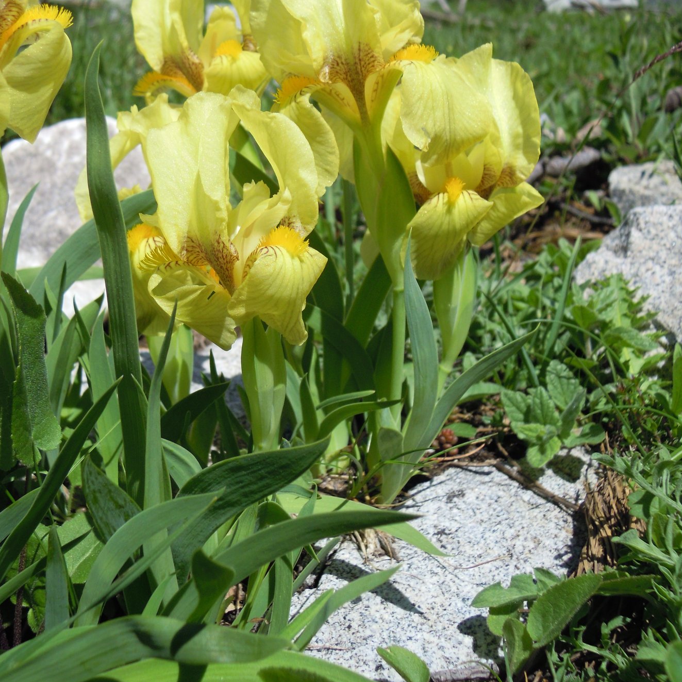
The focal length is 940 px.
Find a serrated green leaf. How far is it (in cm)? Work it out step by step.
Pixel: (559, 606)
Endpoints: (530, 635), (599, 576)
Size in the image = sqrt((599 - 530)^2 + (635 - 576)^2) = 91 px
Actual size: about 2.7 cm
Depth = focal length * actual size / size in the image = 940 * 2.7 / 91 = 27.9 cm
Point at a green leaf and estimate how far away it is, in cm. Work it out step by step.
Pixel: (115, 282)
Endpoints: (90, 56), (140, 501)
Size in the image = sqrt((140 - 90)^2 + (501 - 56)^2) = 448 px
Actual size: about 12.6 cm
Depth = focal length * actual size / size in the image = 940 * 12.6 / 448 = 26.4 cm
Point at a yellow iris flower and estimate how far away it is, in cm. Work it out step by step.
Pixel: (220, 232)
Endpoints: (222, 96), (231, 342)
Size in the image = sqrt((231 - 222)^2 + (342 - 96)^2) = 246 px
Actual size: about 7.4 cm
Depth = focal length * actual size / size in the image = 940 * 7.4 / 246 = 28.3 cm
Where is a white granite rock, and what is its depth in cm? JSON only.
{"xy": [441, 585], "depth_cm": 32.0}
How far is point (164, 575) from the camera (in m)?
0.259
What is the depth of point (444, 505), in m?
0.357
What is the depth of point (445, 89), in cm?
29.8
